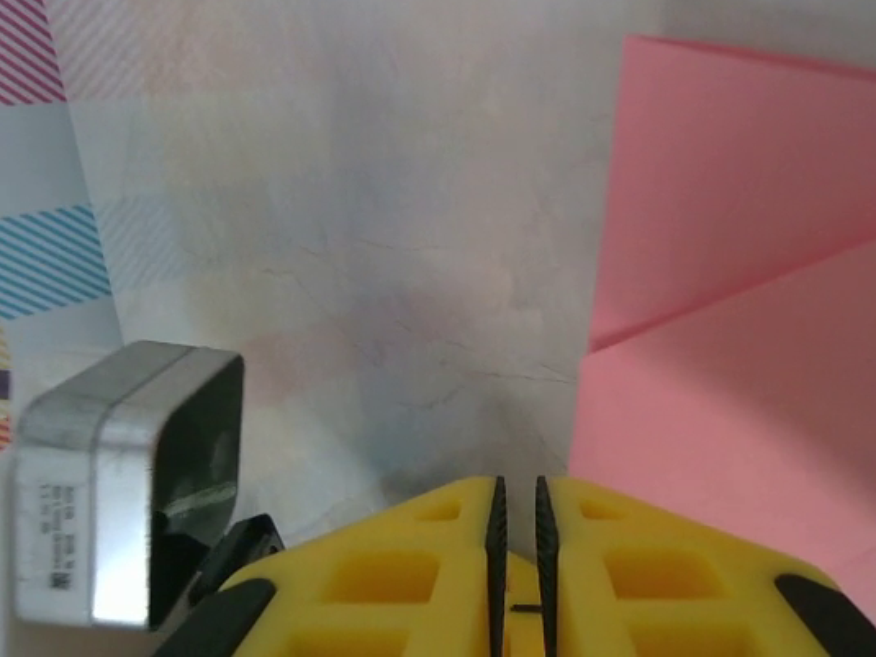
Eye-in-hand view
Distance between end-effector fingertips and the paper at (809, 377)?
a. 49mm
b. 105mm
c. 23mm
a
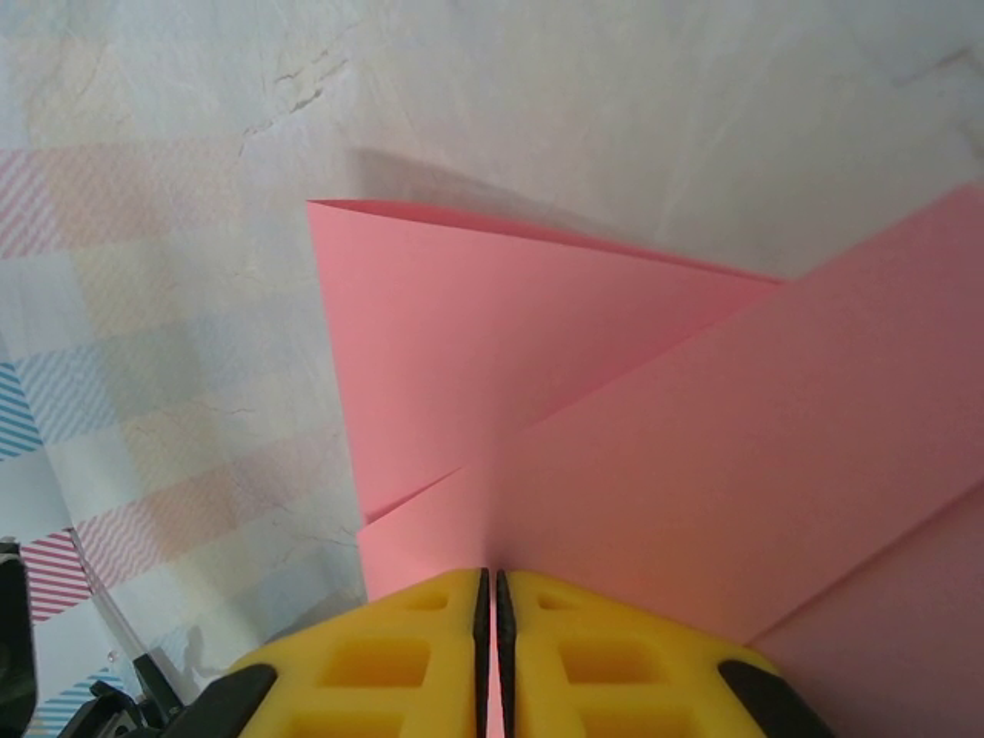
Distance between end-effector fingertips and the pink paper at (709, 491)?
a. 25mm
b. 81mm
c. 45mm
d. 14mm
c
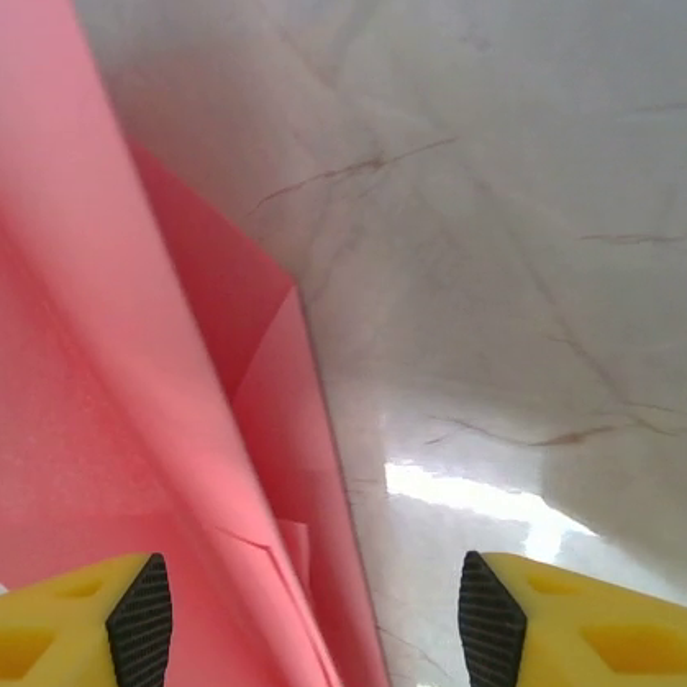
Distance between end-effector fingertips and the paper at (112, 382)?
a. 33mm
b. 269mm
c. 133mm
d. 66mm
d
